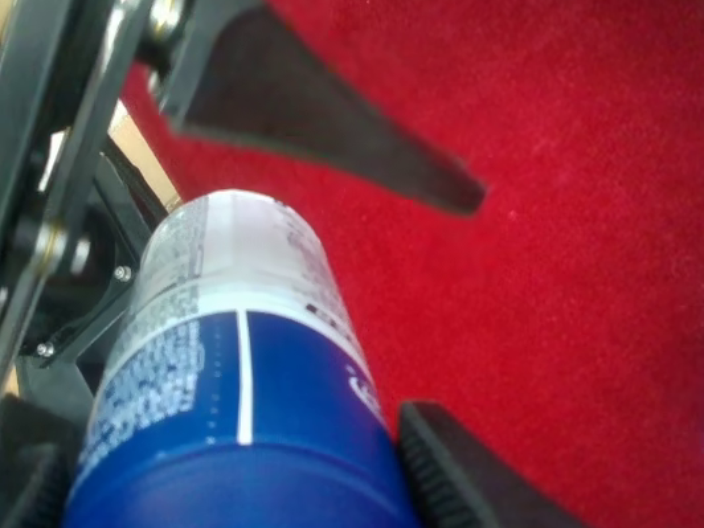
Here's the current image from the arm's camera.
Depth of the spot at pixel (x=527, y=113) from the viewer?

414 mm

Please tell me the depth of the spot at pixel (x=474, y=19) as seen from the camera.

435 mm

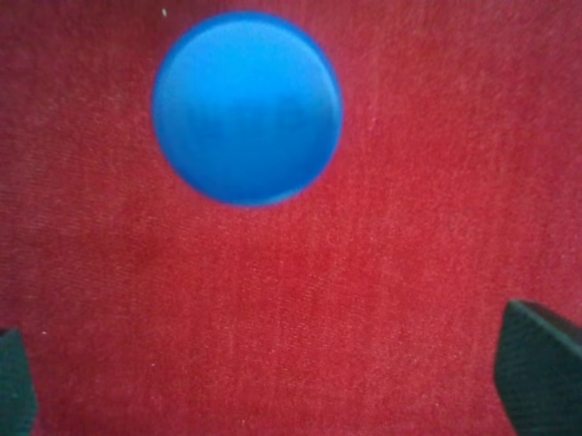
Depth of the spot at pixel (x=412, y=266) from the viewer?

346 mm

Please tell me the depth of the spot at pixel (x=299, y=417) as seen from the camera.

370 mm

